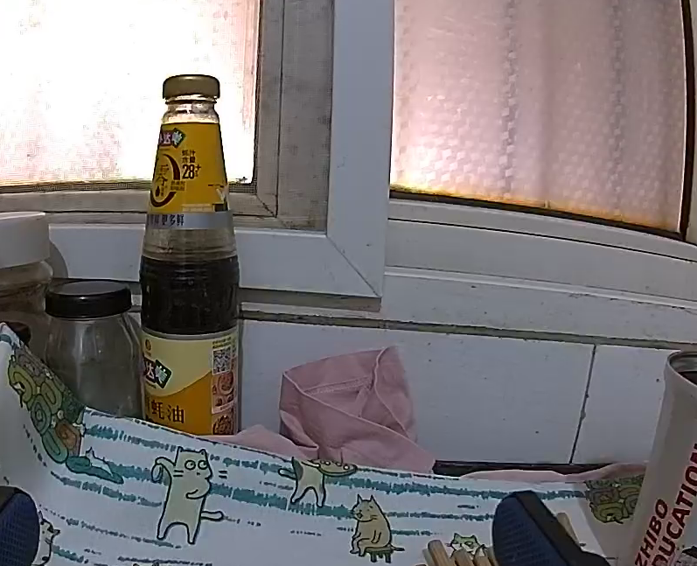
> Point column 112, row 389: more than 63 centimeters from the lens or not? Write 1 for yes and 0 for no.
0
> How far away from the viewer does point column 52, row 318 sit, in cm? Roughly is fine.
I'd say 30 centimeters.
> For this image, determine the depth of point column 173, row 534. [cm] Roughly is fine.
About 22 centimeters.
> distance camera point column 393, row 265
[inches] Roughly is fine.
That's 17 inches.
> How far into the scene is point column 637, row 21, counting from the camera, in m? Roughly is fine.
The depth is 0.47 meters.
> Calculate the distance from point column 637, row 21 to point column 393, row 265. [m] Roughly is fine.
About 0.40 meters.
